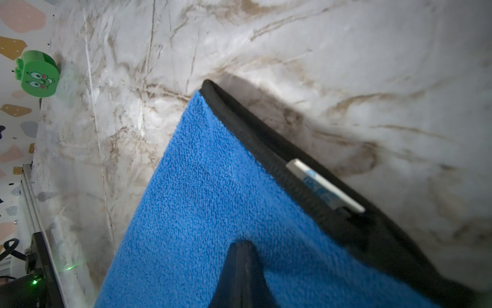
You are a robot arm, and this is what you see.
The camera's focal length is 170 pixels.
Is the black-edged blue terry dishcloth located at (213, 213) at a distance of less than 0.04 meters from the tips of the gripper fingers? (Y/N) Y.
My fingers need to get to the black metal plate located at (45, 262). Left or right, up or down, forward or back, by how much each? The move is 0.331 meters left, 0.194 meters down and 0.116 meters forward.
